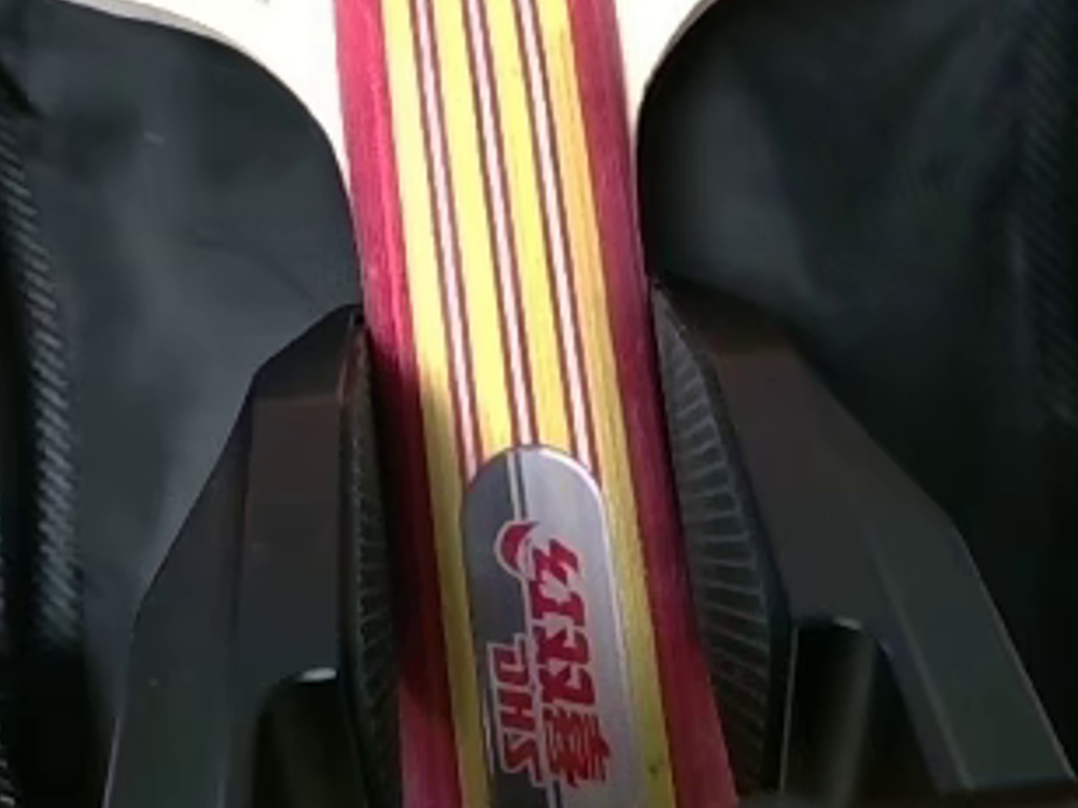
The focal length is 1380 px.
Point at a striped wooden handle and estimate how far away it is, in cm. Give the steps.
Position in the image: (488, 236)
Edges: (392, 380), (648, 342)
Apparent size = √((648 - 392)² + (380 - 342)²) = 259 px
Physical size ≈ 2.4 cm
Distance from the camera = focal length × physical size / apparent size = 1380 × 2.4 / 259 = 12.8 cm
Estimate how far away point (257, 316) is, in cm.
14.4
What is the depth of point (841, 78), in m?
0.147
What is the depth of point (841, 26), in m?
0.147
